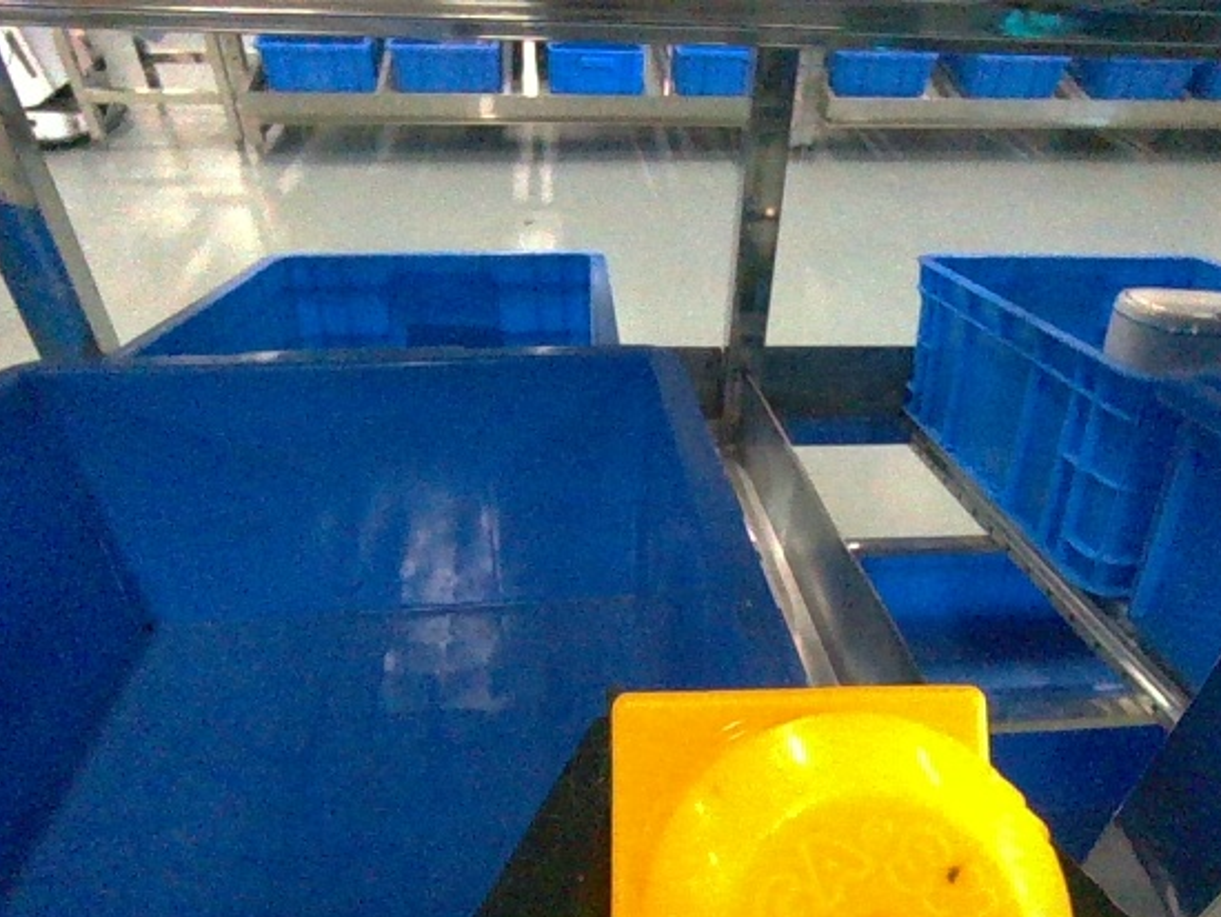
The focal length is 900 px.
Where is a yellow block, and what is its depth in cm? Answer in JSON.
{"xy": [838, 889], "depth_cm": 6.0}
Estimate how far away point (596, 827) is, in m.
0.07
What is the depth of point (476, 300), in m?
0.91
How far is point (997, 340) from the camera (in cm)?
77.7
